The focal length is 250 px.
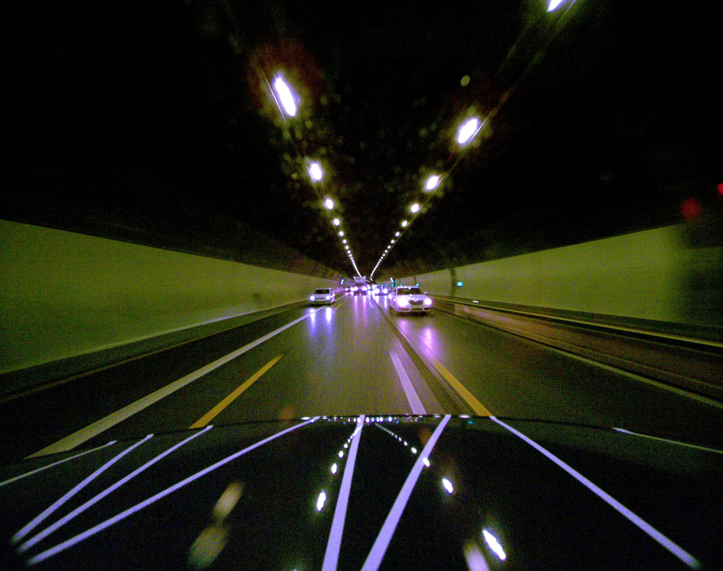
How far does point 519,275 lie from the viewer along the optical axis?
15764mm

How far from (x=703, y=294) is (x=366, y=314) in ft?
39.3

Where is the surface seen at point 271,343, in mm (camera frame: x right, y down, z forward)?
(-2771, 1681, 7722)

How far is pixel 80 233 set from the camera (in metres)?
6.22

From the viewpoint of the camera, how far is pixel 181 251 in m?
9.64

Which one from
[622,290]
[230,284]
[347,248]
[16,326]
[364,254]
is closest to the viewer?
[16,326]

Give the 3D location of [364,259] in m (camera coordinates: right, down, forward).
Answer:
(0.49, -7.36, 65.02)

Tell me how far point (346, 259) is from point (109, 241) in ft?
145

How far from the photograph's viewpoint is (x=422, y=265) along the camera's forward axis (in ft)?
124

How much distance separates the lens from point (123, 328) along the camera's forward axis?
744 centimetres

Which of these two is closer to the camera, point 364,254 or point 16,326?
point 16,326

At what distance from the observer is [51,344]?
570 cm

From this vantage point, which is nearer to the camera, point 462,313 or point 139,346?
point 139,346

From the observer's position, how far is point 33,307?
5535 mm

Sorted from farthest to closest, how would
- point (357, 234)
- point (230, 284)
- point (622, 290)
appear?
1. point (357, 234)
2. point (230, 284)
3. point (622, 290)

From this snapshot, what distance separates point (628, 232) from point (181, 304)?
16669 mm

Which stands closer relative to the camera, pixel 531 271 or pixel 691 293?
pixel 691 293

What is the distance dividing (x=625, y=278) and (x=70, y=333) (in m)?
17.1

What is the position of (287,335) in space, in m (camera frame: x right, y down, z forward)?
(-2.69, 1.67, 9.03)

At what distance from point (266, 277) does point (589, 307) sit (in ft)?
60.6

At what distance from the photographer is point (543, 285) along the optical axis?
13.6 meters

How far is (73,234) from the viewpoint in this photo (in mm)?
6058

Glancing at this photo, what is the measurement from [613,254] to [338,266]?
1779 inches
